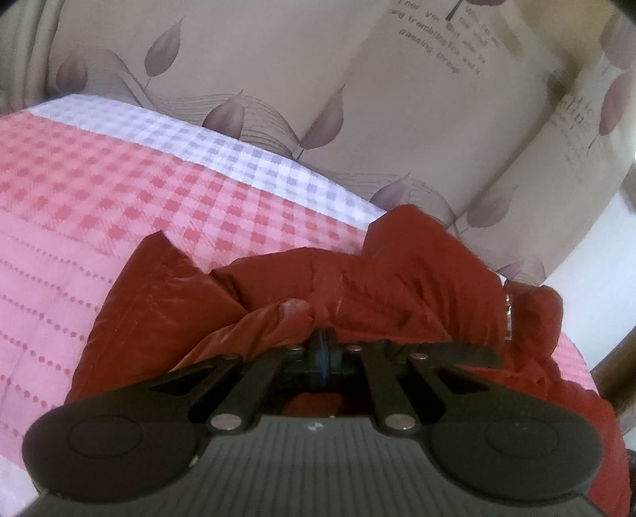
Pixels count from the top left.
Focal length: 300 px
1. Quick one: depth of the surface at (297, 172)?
0.347 metres.
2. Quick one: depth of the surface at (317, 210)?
0.314 metres.
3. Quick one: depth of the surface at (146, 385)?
0.069 metres.
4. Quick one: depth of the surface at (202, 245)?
0.201 metres.
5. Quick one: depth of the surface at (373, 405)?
0.067 metres.
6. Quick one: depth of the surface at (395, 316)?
0.165 metres.
